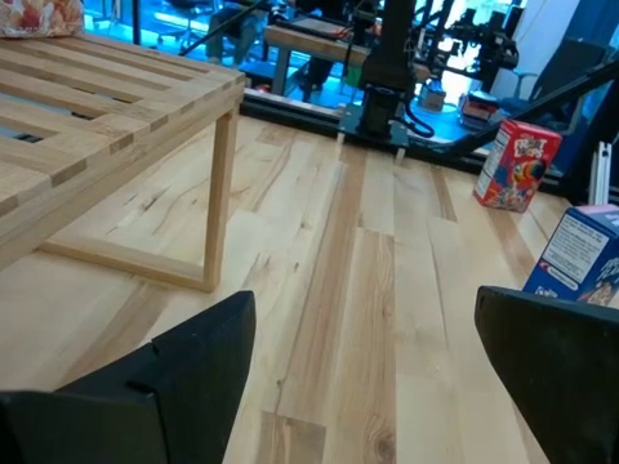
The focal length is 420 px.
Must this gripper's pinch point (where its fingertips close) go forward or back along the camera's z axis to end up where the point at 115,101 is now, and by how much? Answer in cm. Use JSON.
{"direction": "forward", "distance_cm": 6.9}

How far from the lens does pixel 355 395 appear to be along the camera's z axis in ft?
0.930

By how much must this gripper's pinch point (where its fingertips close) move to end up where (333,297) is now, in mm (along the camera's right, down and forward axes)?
(7, 38, 262)

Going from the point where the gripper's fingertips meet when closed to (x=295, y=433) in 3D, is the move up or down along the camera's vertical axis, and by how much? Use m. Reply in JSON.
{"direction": "down", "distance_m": 0.102}

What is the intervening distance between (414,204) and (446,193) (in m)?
0.093

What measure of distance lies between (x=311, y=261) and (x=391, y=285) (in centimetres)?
8.2

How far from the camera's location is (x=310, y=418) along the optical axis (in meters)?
0.261

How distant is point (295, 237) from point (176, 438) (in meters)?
0.378

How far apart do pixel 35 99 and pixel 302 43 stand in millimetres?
2453

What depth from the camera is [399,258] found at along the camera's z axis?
45.0 centimetres

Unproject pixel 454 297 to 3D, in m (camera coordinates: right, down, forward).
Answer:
(0.144, 0.065, 0.408)

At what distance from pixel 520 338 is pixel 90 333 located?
28.2 centimetres

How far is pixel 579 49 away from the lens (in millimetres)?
3288

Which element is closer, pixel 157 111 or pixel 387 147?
pixel 157 111

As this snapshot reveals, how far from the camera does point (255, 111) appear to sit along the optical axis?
77.7 centimetres

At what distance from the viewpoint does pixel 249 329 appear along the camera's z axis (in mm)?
102

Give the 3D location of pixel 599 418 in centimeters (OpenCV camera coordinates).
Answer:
(4.5, 2.9, 6.2)

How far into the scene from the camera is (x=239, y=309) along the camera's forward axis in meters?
0.094

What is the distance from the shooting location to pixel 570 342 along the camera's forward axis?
6.8 centimetres

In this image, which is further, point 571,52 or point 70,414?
point 571,52

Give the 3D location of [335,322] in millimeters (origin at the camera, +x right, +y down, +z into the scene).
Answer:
(22, 75, 342)

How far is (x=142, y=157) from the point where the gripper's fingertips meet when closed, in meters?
0.111

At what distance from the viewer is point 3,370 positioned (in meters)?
0.249

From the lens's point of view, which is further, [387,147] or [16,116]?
[387,147]

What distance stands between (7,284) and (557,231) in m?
0.426

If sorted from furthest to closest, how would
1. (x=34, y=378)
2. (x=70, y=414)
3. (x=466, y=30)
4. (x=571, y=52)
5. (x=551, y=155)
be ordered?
(x=571, y=52), (x=466, y=30), (x=551, y=155), (x=34, y=378), (x=70, y=414)

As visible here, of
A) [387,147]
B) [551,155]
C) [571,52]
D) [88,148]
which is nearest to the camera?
[88,148]
